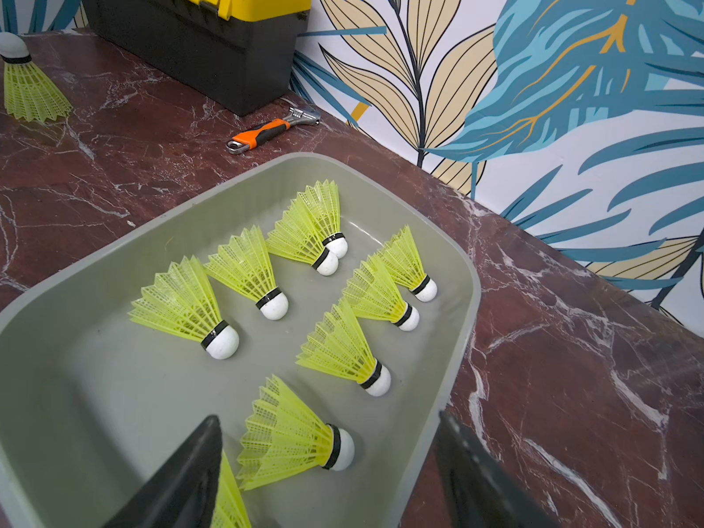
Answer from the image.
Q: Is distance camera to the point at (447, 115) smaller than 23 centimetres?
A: no
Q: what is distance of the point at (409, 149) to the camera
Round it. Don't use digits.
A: fifty-seven centimetres
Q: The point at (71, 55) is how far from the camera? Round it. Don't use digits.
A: forty-three centimetres
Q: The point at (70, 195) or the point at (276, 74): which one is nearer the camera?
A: the point at (70, 195)
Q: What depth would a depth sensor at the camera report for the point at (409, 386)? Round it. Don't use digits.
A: twenty-eight centimetres
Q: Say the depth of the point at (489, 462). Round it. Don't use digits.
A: eight centimetres
